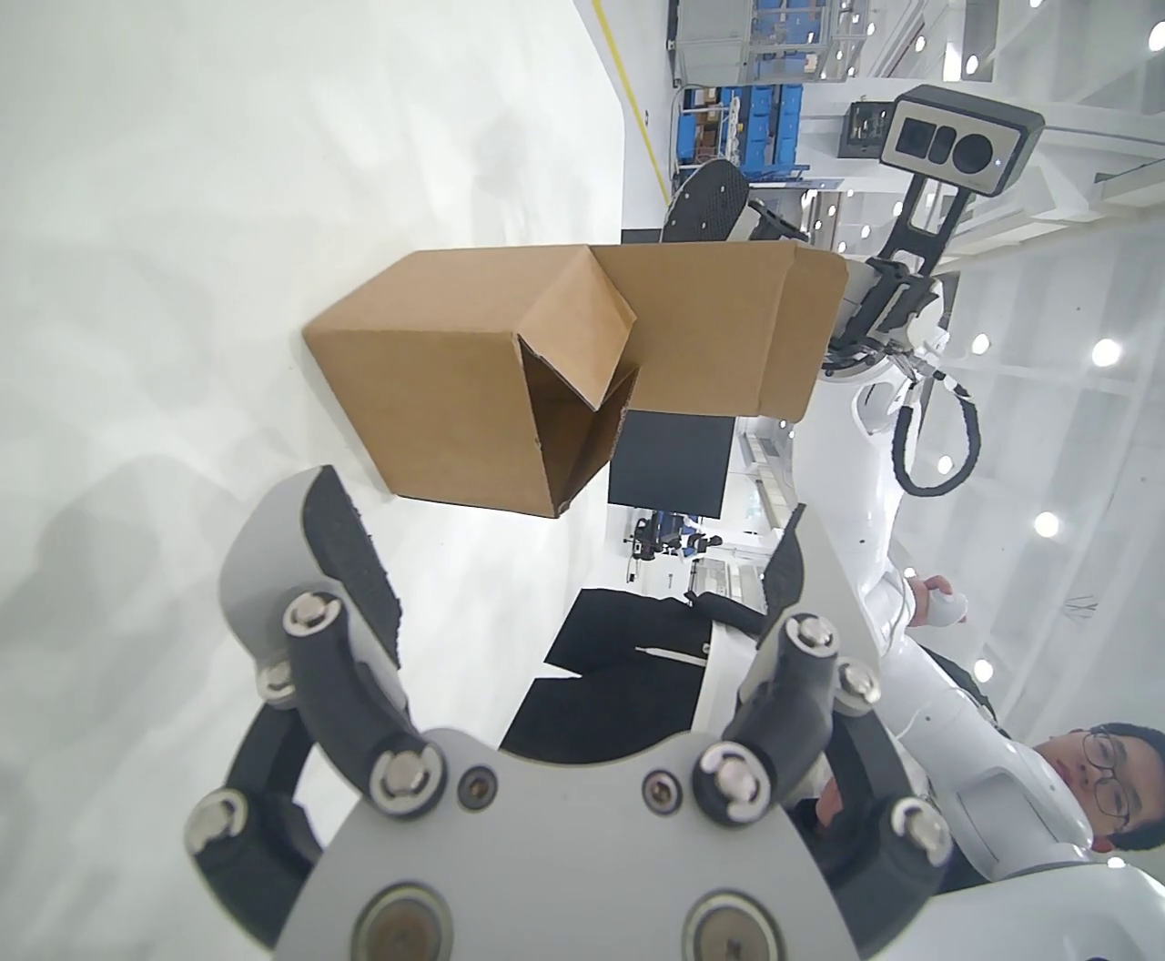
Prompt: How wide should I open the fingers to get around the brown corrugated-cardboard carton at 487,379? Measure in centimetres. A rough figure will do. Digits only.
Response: 9

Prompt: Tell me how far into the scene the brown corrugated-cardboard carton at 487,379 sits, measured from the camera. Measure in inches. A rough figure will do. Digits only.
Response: 5

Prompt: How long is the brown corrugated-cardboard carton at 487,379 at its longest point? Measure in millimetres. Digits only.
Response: 193

